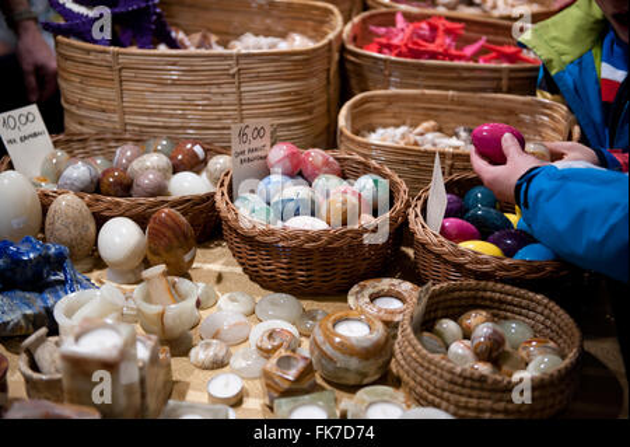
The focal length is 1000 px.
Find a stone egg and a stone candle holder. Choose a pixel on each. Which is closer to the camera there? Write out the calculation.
Stone egg: at (171, 241), depth ≈ 121.7 cm
Stone candle holder: at (350, 349), depth ≈ 104.8 cm
Depths: 104.8 < 121.7
Closer to the camera: stone candle holder
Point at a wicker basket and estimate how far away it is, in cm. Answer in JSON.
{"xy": [450, 118], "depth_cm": 159.0}
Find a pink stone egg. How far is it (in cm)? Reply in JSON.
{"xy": [493, 140], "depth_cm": 122.2}
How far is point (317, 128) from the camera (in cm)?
154.9
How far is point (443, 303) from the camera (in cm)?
112.1
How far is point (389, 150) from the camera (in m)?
1.370
